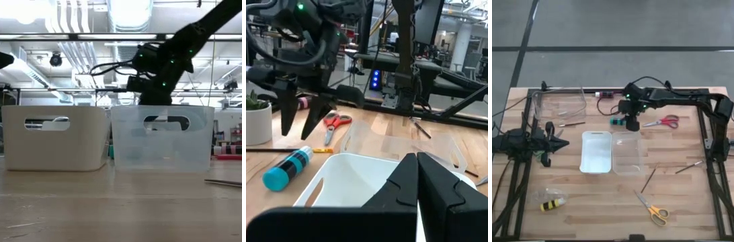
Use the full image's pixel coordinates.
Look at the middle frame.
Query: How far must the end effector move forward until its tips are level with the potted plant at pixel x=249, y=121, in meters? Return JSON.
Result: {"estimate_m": 0.292}
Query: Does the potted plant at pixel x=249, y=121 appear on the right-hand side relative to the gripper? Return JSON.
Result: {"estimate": false}
